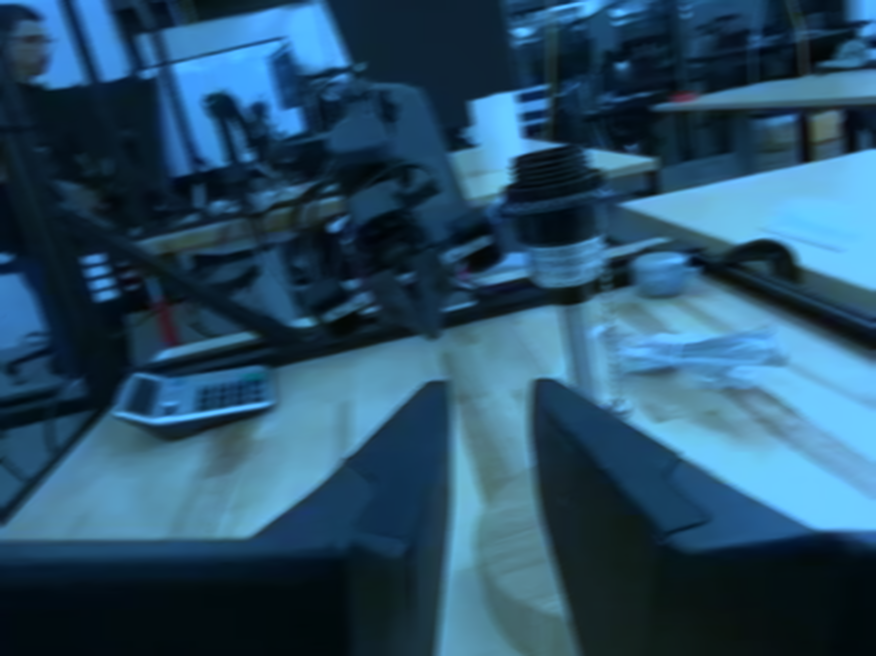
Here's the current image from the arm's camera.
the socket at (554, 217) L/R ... Right
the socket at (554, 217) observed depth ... 27 cm
